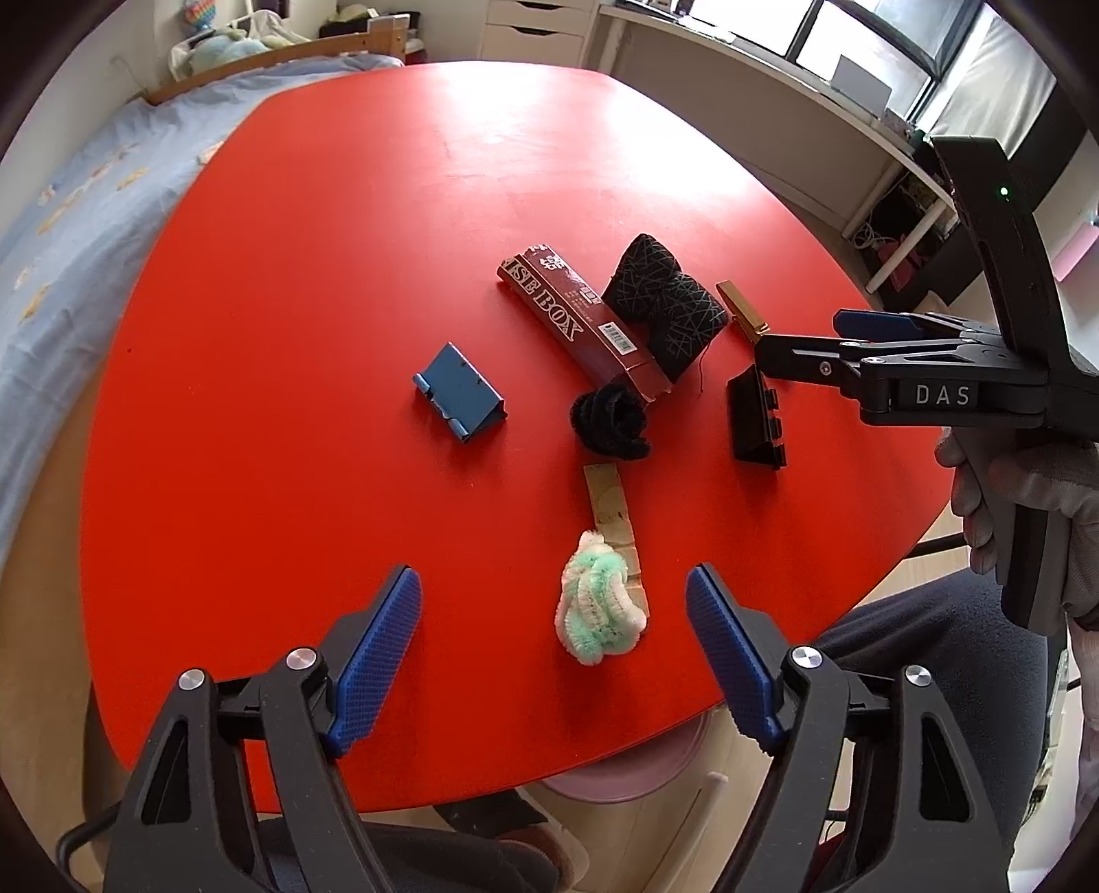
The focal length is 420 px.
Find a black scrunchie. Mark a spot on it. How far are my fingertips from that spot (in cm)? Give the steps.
Where the fingertips would meet: pixel (553, 575), depth ≈ 13.1 cm
Black scrunchie: pixel (608, 420), depth ≈ 13.6 cm
Forward = object depth - fingertip depth = 13.6 - 13.1 = 0.5 cm
Right of the fingertips ≈ 1.8 cm
Down from the fingertips ≈ -4.9 cm
Distance = √(forward² + right² + down²) = √(0.5² + 1.8² + (-4.9)²) = 5.2 cm
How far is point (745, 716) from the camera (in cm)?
6.9
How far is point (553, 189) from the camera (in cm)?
23.0
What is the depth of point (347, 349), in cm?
15.2
